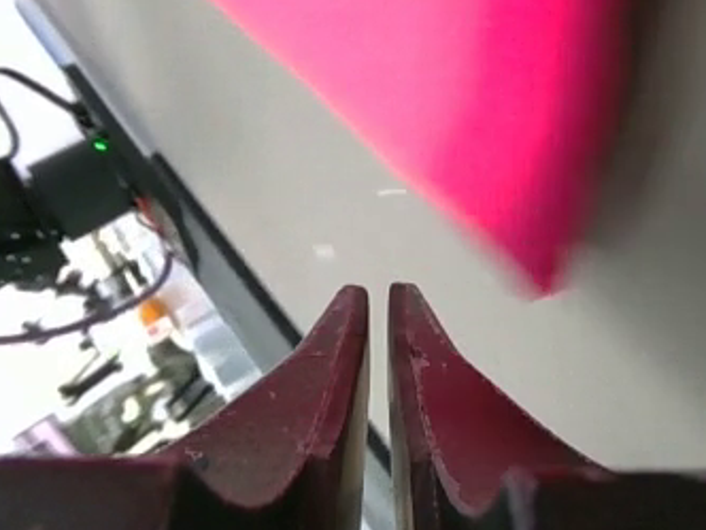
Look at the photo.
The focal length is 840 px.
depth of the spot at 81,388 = 3.068 metres
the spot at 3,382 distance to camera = 3.152 metres
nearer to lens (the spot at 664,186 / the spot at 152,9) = the spot at 664,186
